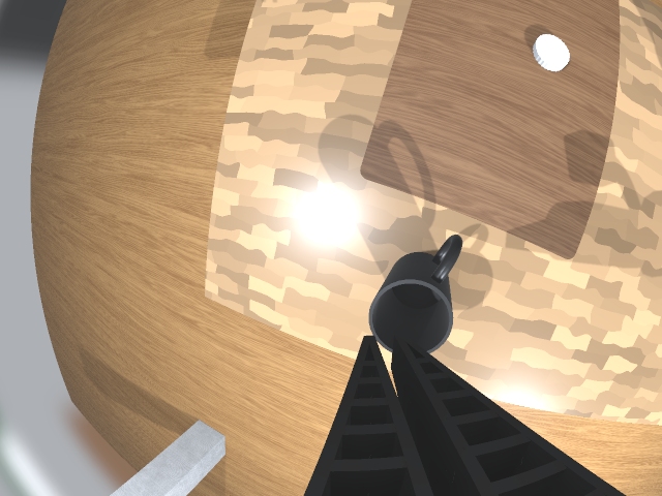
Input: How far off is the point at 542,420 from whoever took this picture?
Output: 91.3 cm
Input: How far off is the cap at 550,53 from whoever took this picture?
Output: 20.0 cm
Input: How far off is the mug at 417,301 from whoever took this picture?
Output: 30.9 cm
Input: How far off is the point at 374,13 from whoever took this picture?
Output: 26.4 cm
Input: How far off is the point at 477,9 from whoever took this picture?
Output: 22.4 cm
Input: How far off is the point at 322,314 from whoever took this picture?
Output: 35.6 cm
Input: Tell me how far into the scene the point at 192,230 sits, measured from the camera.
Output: 132.8 cm
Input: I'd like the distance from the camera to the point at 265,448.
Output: 149.2 cm
